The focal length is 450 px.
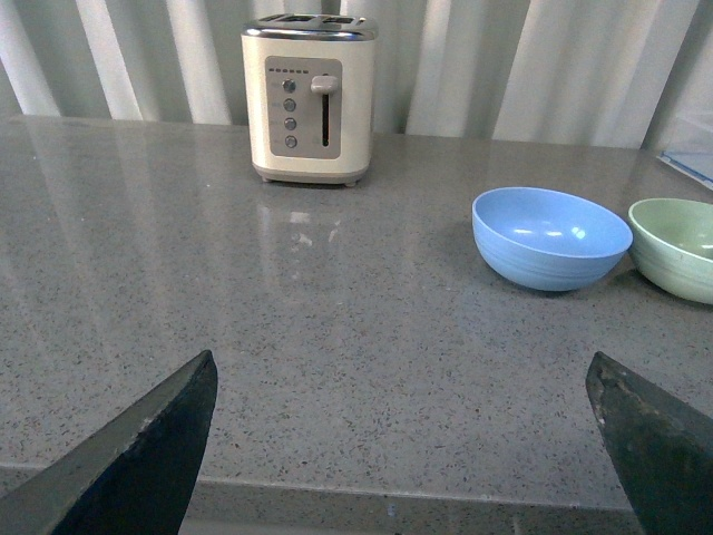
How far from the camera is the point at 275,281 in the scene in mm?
390

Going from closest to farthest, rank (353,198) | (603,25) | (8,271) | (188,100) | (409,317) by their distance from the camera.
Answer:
(409,317)
(8,271)
(353,198)
(603,25)
(188,100)

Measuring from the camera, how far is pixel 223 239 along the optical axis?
451 mm

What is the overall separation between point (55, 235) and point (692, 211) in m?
0.639

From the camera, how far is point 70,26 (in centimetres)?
74.6

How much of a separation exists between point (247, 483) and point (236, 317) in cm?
14.1

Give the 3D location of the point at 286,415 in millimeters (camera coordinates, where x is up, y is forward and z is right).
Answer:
(-85, 269, -42)

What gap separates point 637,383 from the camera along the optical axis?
0.283 feet

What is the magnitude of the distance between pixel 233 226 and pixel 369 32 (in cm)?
25.7

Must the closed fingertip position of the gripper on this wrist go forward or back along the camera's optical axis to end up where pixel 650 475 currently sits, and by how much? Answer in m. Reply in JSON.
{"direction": "back", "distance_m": 0.020}

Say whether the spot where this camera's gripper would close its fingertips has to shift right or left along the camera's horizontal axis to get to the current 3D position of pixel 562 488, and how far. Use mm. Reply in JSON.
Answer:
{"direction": "right", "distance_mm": 101}

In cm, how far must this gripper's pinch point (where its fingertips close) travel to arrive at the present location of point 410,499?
16.1

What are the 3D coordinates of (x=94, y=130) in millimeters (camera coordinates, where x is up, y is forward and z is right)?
(246, 757, -450)

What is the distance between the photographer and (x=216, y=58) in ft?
2.462

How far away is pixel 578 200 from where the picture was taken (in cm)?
42.2

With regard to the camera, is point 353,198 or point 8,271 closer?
point 8,271

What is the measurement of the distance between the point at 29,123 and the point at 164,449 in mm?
940

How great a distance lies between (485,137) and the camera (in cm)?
80.6

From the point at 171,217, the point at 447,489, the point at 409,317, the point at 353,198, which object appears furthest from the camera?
the point at 353,198

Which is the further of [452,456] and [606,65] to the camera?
[606,65]

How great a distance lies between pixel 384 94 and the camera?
2.515 ft

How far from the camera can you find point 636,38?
2.279ft

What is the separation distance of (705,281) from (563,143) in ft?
1.690

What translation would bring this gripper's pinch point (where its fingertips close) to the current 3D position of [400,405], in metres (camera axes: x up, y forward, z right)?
(-0.061, 0.177, 0.019)

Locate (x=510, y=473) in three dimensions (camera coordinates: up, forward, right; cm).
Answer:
(-10.9, 24.2, 8.5)

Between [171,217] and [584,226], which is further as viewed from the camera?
[171,217]

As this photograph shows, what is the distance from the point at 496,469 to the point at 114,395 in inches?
9.20
